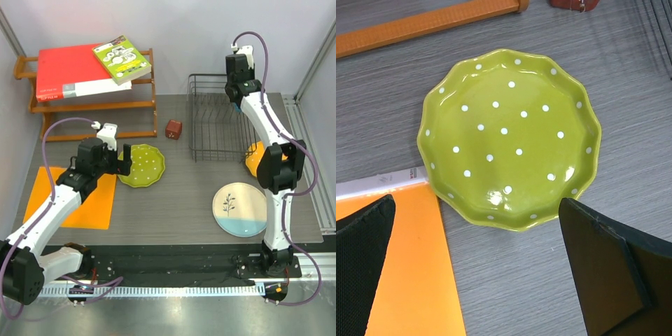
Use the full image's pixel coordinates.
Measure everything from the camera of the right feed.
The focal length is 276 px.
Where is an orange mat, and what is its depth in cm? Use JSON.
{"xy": [418, 280], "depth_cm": 28.2}
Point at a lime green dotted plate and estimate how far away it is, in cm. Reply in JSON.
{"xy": [510, 140], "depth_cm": 30.4}
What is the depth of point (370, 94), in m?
0.308
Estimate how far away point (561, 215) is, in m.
0.150
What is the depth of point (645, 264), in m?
0.075
